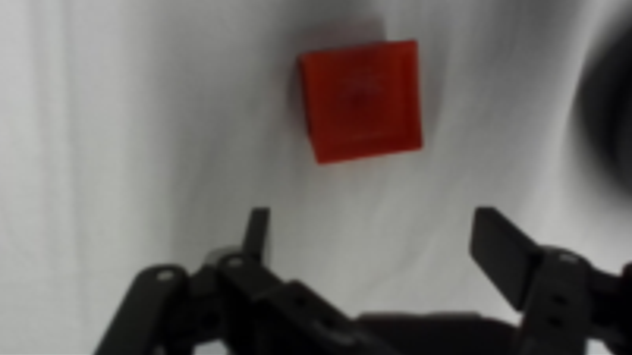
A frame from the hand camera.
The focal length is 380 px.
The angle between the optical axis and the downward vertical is 18°.
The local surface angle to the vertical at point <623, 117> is 20°.
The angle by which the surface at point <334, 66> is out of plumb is 86°.
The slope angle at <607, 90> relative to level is 6°.
